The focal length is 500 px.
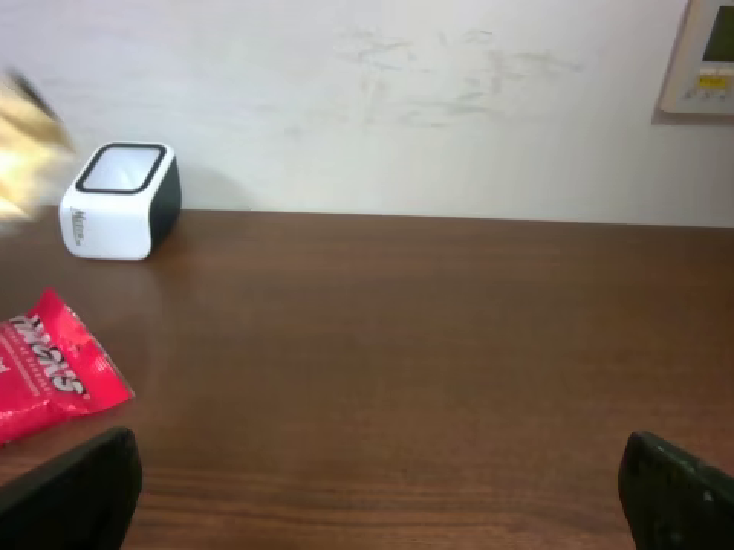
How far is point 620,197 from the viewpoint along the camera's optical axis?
616mm

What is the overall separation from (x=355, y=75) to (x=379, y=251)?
0.198 m

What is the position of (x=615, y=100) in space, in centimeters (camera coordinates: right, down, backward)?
(28.5, -20.0, -55.8)

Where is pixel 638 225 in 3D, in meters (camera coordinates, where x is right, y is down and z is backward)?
(0.352, -0.064, -0.632)

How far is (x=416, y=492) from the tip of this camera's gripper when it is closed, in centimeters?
20.6

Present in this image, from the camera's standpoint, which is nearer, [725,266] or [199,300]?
[199,300]

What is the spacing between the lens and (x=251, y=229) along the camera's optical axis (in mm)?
579

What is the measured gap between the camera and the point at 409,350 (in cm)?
39.2

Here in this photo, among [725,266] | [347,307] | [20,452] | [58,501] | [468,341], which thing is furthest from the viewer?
[725,266]

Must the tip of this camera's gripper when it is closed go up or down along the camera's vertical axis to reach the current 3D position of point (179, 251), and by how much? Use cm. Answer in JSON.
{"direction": "up", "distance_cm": 6.0}

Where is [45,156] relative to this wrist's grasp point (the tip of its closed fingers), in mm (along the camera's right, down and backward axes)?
(-158, -92, -148)

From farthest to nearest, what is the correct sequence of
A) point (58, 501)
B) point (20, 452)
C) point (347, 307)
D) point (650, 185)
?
point (650, 185)
point (347, 307)
point (20, 452)
point (58, 501)

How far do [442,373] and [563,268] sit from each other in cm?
22.9

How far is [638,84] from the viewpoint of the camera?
21.61 inches

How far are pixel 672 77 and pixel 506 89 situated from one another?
0.606ft

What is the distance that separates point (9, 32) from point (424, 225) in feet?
1.636

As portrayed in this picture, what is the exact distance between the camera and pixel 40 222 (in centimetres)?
57.9

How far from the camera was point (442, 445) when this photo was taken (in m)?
0.309

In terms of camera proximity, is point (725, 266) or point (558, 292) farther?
point (725, 266)

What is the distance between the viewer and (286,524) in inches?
10.27

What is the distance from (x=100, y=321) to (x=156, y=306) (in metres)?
0.045

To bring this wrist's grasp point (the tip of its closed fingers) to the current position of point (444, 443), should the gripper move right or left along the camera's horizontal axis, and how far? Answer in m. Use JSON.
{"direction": "right", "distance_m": 0.047}

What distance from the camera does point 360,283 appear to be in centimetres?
48.2

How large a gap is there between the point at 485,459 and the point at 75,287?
1.271 ft

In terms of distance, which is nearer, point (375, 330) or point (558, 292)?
point (375, 330)

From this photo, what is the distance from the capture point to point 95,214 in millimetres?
484

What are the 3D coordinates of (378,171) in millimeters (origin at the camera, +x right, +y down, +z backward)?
(14, -125, -602)
